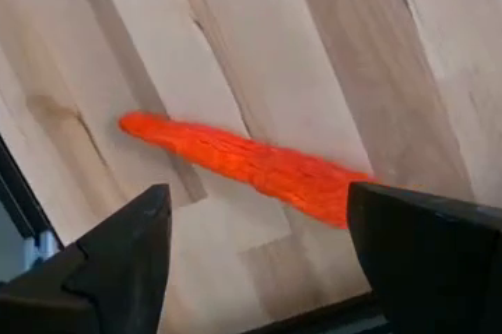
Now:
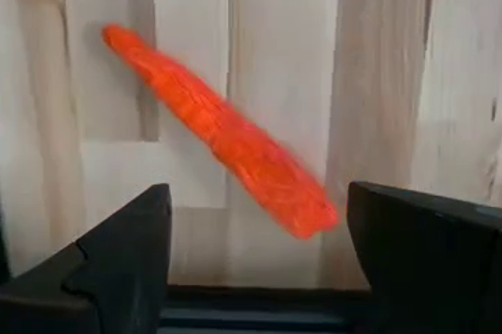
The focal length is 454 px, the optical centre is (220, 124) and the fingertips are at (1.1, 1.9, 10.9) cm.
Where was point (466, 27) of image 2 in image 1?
out of view
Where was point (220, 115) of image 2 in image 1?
[248, 153]
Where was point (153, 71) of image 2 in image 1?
[174, 140]
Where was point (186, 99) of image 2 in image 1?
[212, 152]
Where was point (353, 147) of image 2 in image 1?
[385, 130]
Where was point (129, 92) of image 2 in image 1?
[164, 166]
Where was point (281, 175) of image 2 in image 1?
[327, 184]
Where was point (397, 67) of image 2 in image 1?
[392, 40]
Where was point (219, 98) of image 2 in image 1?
[242, 139]
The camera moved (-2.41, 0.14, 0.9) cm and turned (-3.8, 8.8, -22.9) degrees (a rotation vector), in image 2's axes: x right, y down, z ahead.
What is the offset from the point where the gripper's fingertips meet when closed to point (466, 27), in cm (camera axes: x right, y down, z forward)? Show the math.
Same point in image 1: out of view, so can't triangulate
Depth: about 21.5 cm
Right of the camera: about 11.8 cm
Down from the camera: about -4.6 cm
From the fingertips = (right, down, depth) - fingertips = (11.8, -4.6, 21.5) - (1.1, 1.9, 10.9) = (10.7, -6.5, 10.6) cm
Between the fingers? no
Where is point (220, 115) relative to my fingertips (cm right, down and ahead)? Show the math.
Same point in image 1: (248, 153)
Lens distortion: small
Corrected for the turn = (248, 153) rotated by (3.8, -8.8, 22.9) degrees = (172, 118)
Shift in x = 172 - 220 = -48 px
Pixels from centre = 172 - 220 = -48 px
Depth = (focal length * move right - pixels from centre * move ahead) / shift = (454 * (-2.41) - (-48) * 0.9) / (-48) = (-1094.14 - (-43.2)) / (-48) = -1050.94 / (-48) = 21.9 cm
Right of the camera = (x - centre x) * depth / focal length = (220 - 220) * 21.9 / 454 = 0.0 cm
Down from the camera = (y - centre y) * depth / focal length = (115 - 124) * 21.9 / 454 = -0.4 cm
From the fingertips = (right, down, depth) - fingertips = (0.0, -0.4, 21.9) - (1.1, 1.9, 10.9) = (-1.1, -2.3, 11.0) cm
Between the fingers? no
